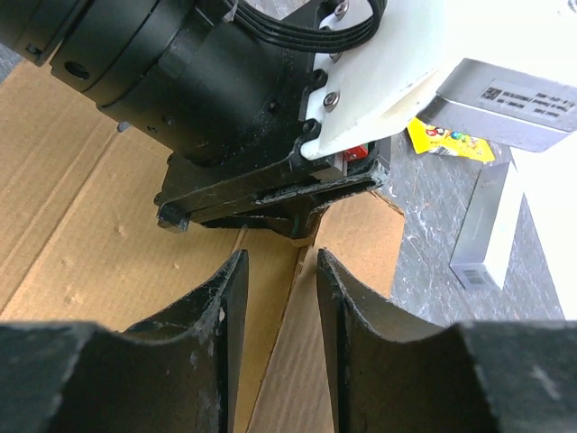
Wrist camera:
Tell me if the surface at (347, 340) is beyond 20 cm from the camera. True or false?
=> False.
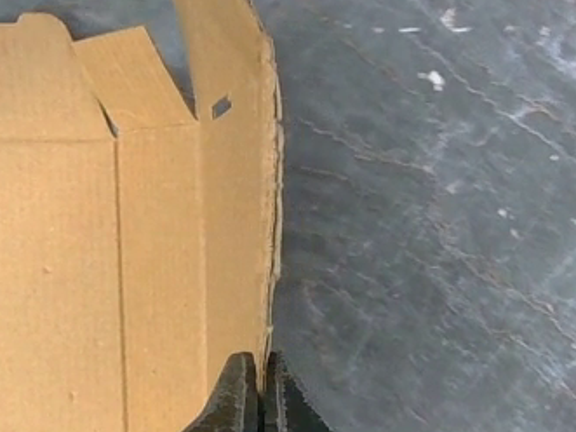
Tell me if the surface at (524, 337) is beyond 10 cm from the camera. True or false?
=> True.
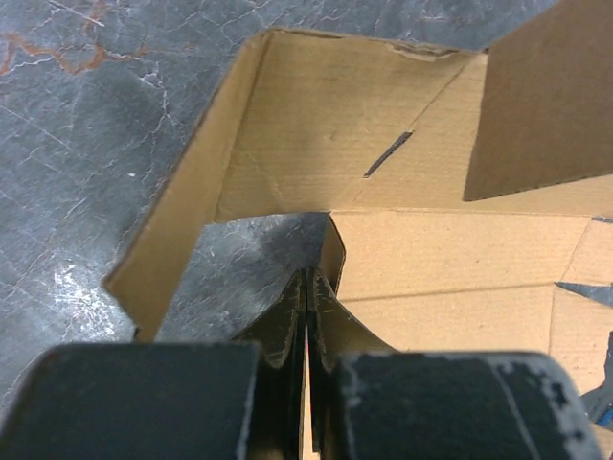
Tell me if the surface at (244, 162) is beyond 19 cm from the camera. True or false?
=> False.
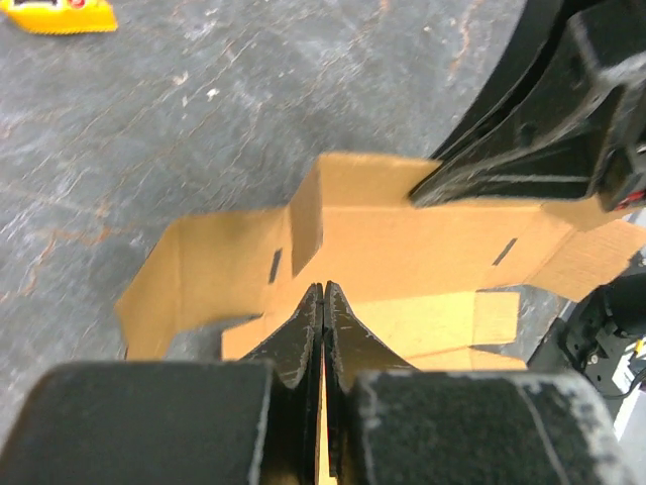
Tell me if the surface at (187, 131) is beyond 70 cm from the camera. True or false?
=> False.
